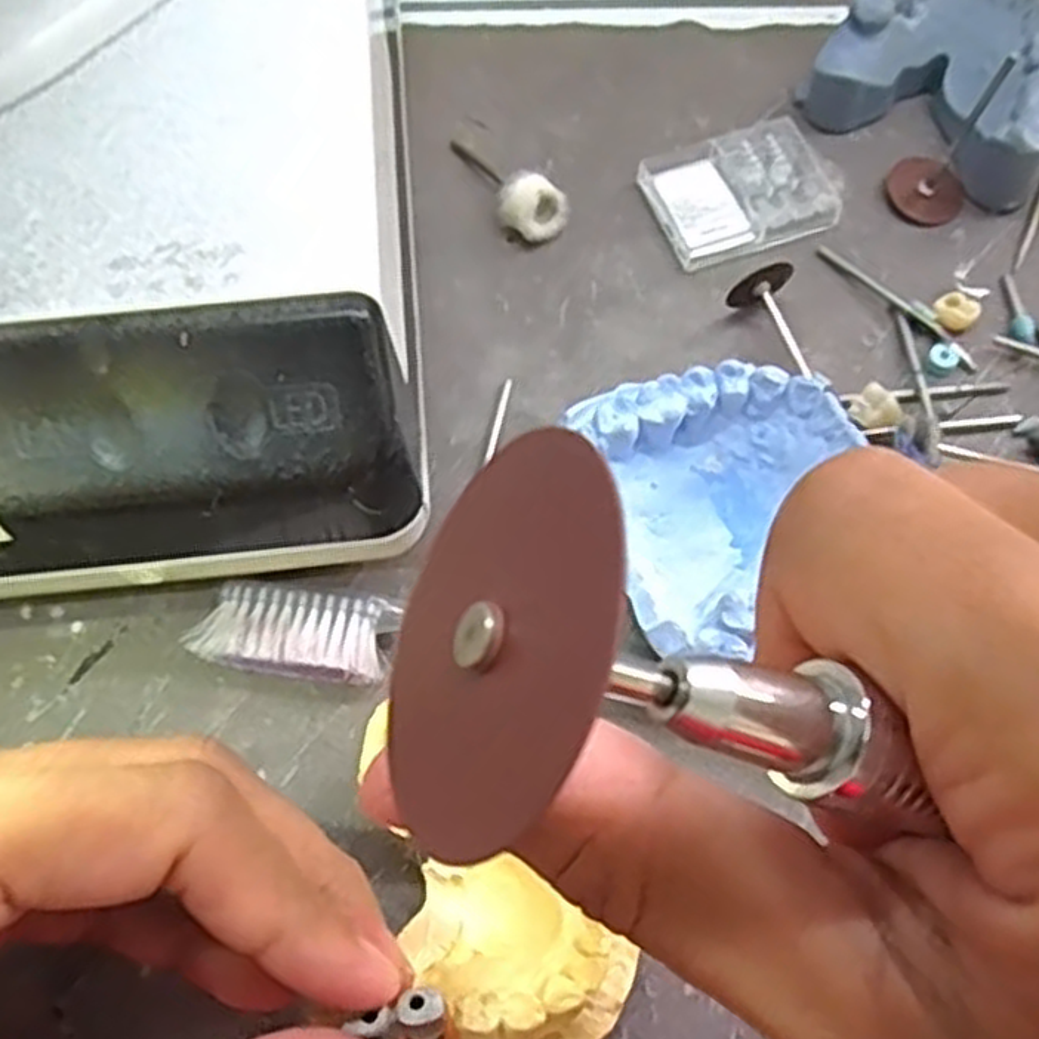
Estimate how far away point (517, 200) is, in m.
0.261
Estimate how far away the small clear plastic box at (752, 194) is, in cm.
26.5
